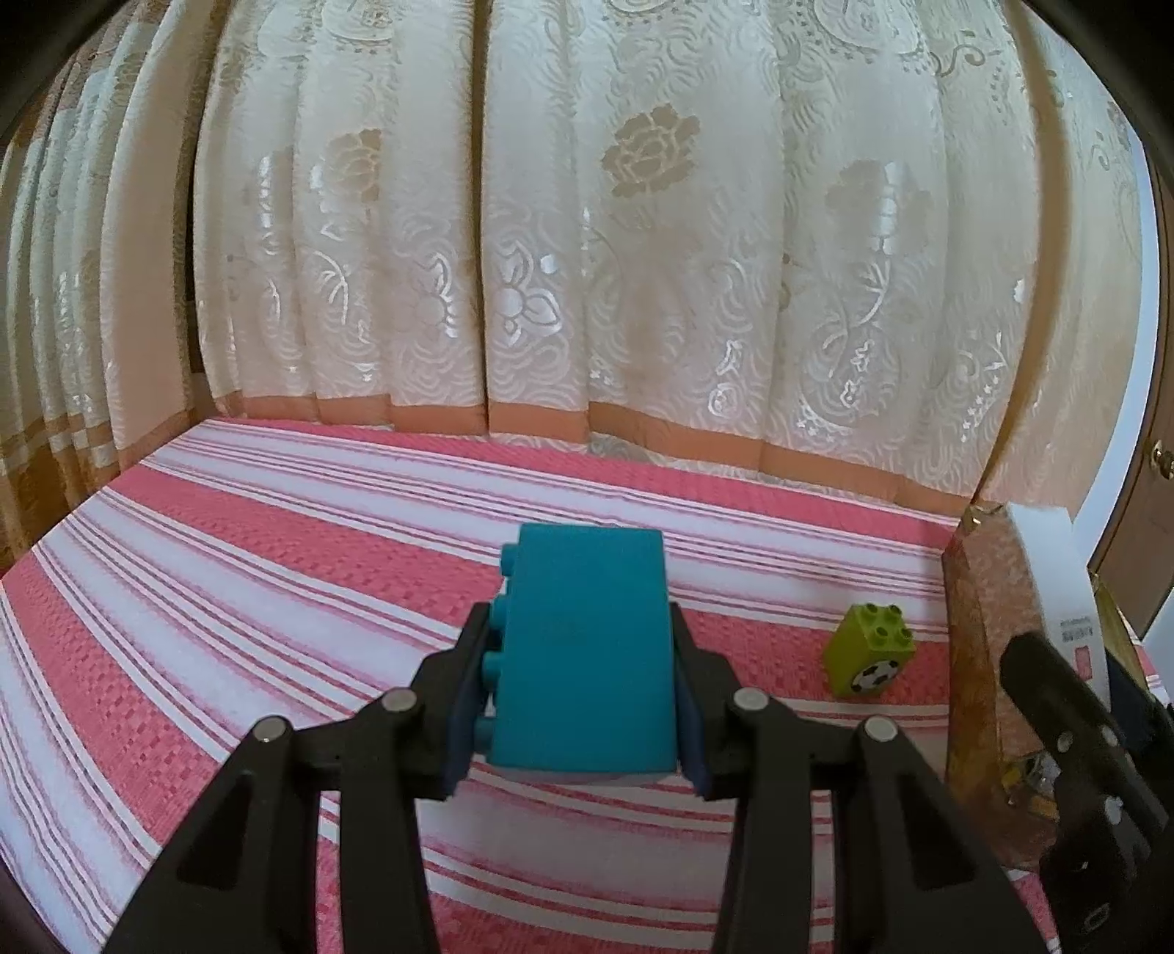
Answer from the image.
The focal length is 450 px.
left or right: which way does the lime green block at <870, 647> go to reach the large teal building block at <580, 677>?
1: left
2: right

1

Which side of the image would the lime green block at <870, 647> move toward on its way to the pink-and-white striped cloth at <254, 571>, the left or the right?
1: left
2: right

1

Is the large teal building block at <580, 677> narrower than a width of 0.07 meters?
1: Yes
2: No

1

The large teal building block at <580, 677> stays put while the pink-and-white striped cloth at <254, 571> is moved to it. Is that move closer to the camera or farther from the camera?
1: farther
2: closer

2

If a person carried the large teal building block at <580, 677> to the lime green block at <870, 647>, would they be moving it farther from the camera or closer to the camera?
1: farther
2: closer

1

